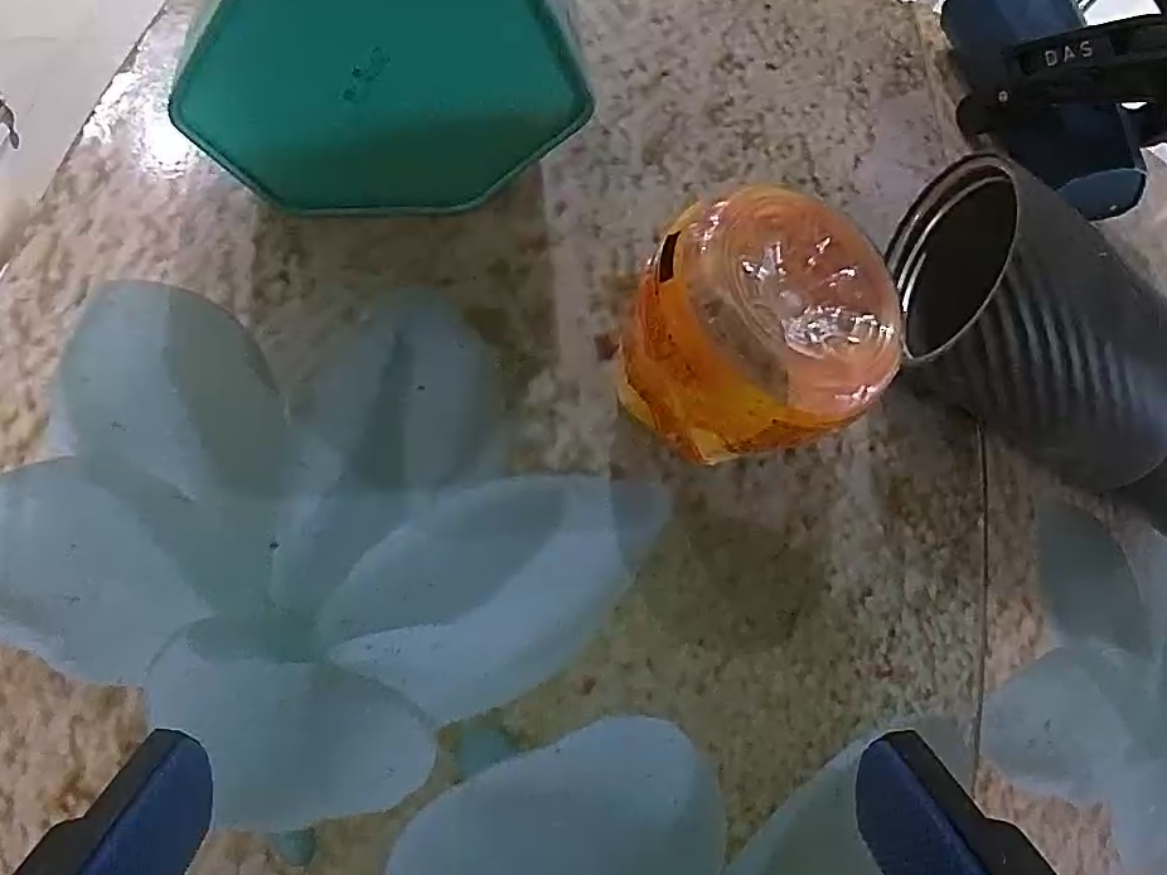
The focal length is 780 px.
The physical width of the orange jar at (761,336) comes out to 6.0 cm.
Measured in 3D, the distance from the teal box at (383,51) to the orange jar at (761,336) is 10.8 cm.
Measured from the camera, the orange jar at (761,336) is 16.4 cm away.
